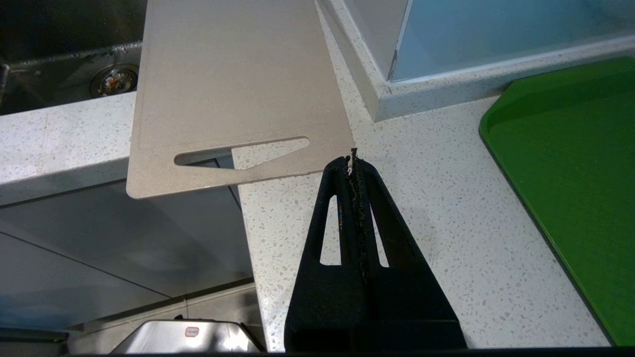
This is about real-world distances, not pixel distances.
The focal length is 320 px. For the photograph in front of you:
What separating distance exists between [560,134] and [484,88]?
100mm

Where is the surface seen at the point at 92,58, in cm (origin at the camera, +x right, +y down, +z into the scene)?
(-53.6, -28.8, 75.3)

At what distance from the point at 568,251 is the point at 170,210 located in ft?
1.700

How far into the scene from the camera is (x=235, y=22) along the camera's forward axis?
0.440 metres

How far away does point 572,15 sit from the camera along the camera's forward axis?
1.082 ft

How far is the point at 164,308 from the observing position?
3.780 ft

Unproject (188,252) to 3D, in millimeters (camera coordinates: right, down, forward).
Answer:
(-281, 158, 689)

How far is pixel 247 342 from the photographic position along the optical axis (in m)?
0.831

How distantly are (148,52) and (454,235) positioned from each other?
43.3 cm

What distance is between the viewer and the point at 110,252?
0.595m

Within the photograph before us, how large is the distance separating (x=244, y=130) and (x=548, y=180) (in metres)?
0.336

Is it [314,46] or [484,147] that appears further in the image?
[314,46]

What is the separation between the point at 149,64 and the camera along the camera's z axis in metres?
0.406

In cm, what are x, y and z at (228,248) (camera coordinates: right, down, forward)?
(-20.3, 15.8, 72.7)

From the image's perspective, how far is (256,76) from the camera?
0.398 m

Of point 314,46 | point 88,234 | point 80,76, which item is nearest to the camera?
point 314,46

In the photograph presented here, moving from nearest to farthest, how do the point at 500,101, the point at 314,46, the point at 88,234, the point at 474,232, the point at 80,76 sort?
the point at 474,232
the point at 500,101
the point at 314,46
the point at 88,234
the point at 80,76

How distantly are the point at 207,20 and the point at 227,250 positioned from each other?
0.485m

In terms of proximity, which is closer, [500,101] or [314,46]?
[500,101]

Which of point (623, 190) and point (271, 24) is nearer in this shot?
point (623, 190)

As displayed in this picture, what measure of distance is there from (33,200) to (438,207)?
0.487 meters

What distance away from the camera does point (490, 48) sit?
1.113 ft

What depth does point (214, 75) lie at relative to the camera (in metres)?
0.398
